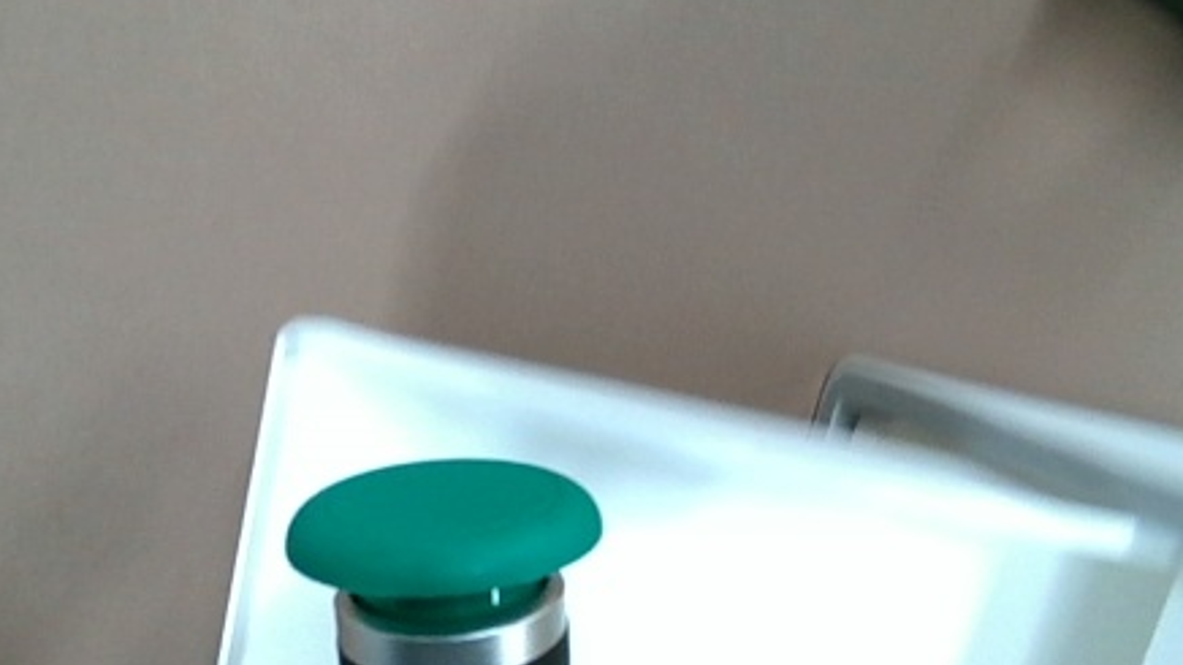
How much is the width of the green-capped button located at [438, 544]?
3.6 cm.

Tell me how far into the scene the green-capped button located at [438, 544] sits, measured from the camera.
12.1 cm.

